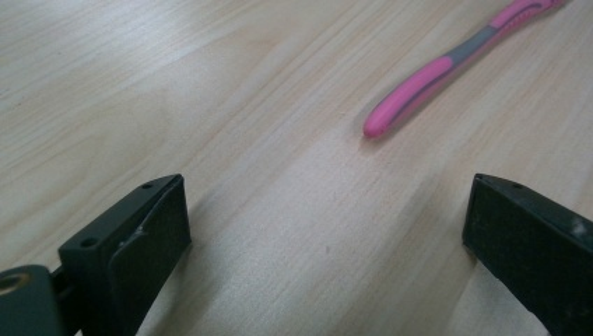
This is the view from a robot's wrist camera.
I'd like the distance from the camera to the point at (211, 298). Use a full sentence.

The camera's distance to the point at (211, 298) comes out to 9.4 centimetres.

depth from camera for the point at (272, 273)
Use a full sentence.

Along the camera's viewing axis, the point at (272, 273) is 9.7 centimetres out.

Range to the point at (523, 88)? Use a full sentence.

The z-distance from the camera to the point at (523, 88) is 13.2 centimetres.

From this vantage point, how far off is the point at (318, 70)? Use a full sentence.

From the viewpoint of this photo, the point at (318, 70) is 13.6 centimetres away.

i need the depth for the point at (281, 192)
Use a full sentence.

Looking through the camera, the point at (281, 192) is about 11.0 centimetres away.

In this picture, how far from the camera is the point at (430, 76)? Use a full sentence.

The estimated depth of the point at (430, 76) from the camera is 12.3 centimetres.

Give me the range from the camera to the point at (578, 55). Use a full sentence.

The point at (578, 55) lies at roughly 14.1 centimetres from the camera.

